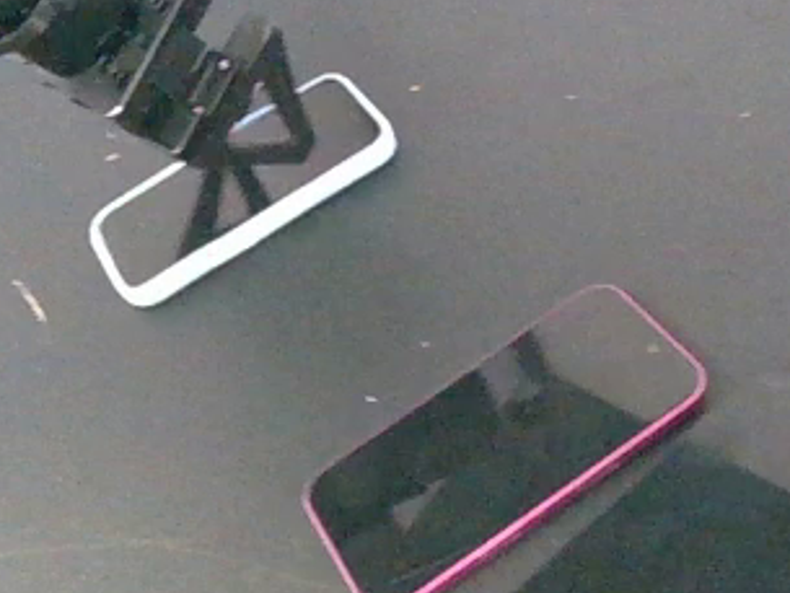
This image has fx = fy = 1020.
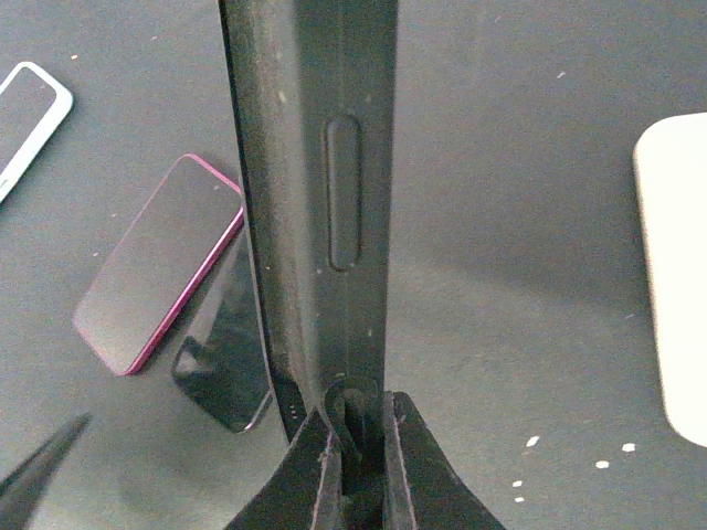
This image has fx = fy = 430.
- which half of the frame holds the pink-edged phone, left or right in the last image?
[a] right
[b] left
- b
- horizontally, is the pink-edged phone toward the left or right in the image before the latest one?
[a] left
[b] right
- b
